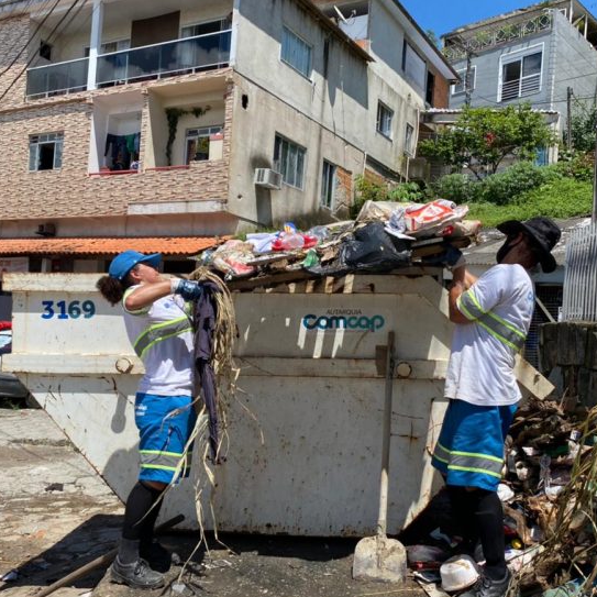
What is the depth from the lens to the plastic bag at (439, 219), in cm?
336.3
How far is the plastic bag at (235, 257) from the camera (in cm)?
377.0
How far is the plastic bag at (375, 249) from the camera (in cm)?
340.6
